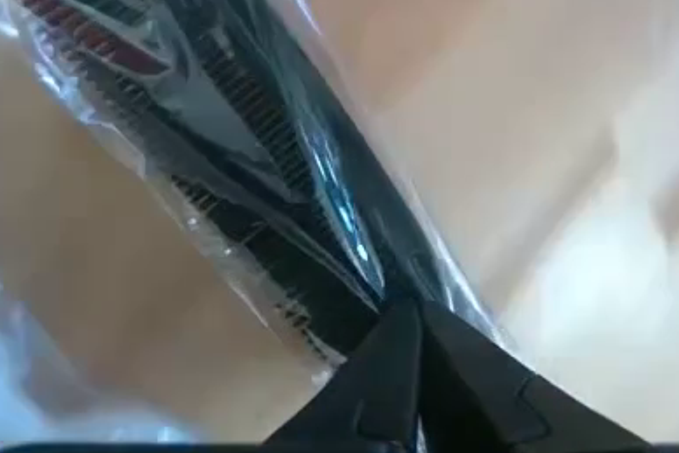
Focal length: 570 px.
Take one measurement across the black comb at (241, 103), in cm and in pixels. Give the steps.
Actual size ≈ 2.8 cm
Endpoints: (154, 165), (305, 58)
Size in pixels = √((305 − 154)² + (165 − 58)²) = 185 px
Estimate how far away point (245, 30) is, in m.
0.082
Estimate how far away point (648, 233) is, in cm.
13.4
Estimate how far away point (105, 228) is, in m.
0.078
